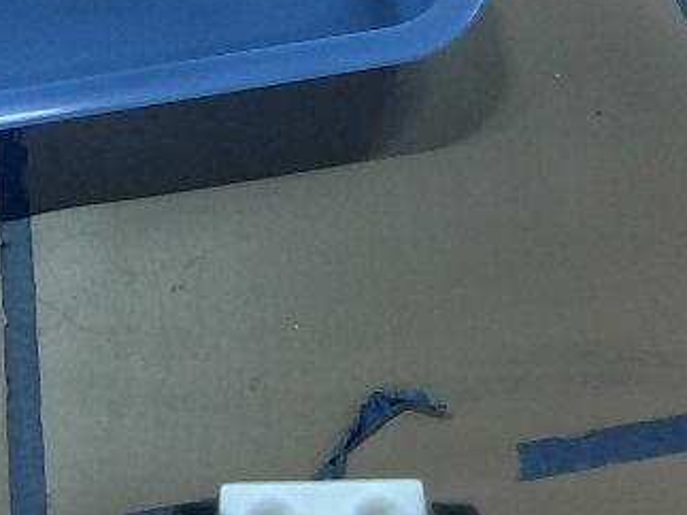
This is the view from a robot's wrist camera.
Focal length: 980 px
In the comparison between the point at (571, 471) and the point at (500, 135), the closer to the camera is the point at (571, 471).
Measured from the camera, the point at (139, 228) is 12.2 inches away.
The depth of the point at (135, 413) is 11.2 inches.
Out of the point at (169, 445) and the point at (92, 32), the one further from the camera is the point at (92, 32).
The estimated depth of the point at (511, 467) from the camera is 11.0 inches.
The distance from the point at (169, 445) to the point at (500, 135) is 5.7 inches.
